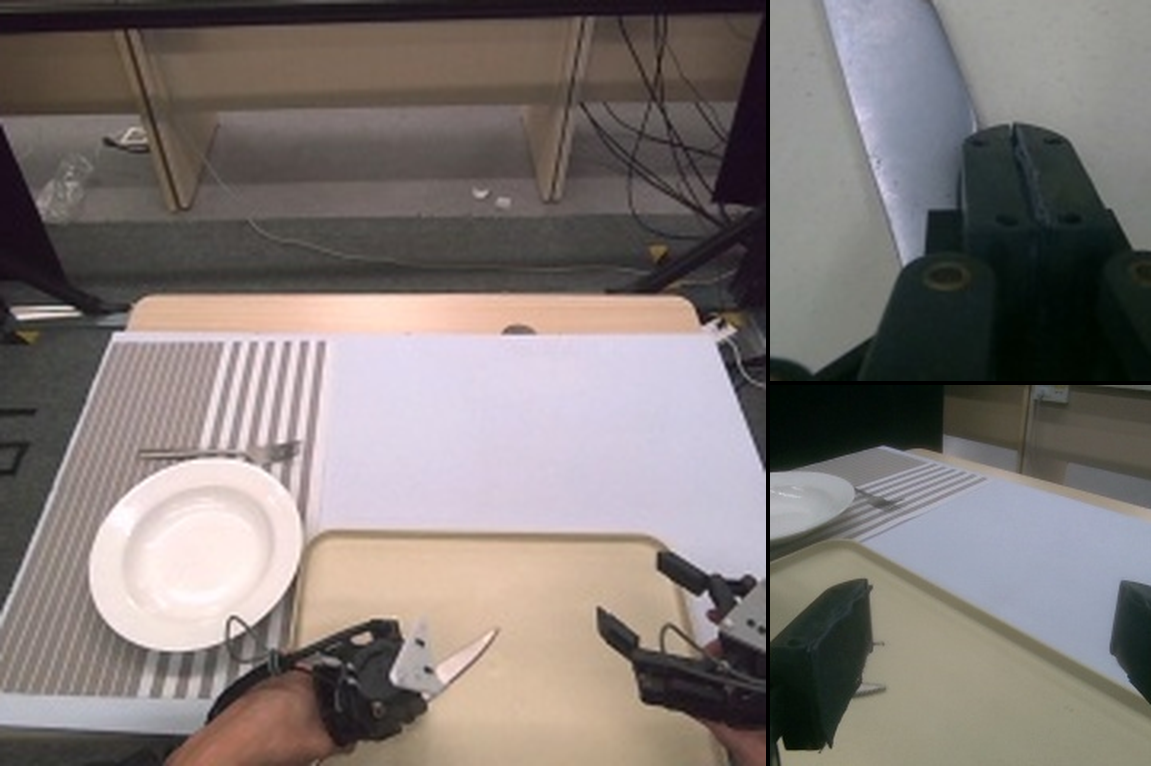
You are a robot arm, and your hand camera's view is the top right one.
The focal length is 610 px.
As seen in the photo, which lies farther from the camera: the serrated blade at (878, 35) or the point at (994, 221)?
The serrated blade at (878, 35)
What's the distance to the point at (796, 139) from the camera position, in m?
0.119m
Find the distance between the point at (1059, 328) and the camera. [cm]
7.6cm
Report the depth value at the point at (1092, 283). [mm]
75mm
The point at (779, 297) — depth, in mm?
115mm
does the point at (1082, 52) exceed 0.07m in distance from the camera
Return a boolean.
True
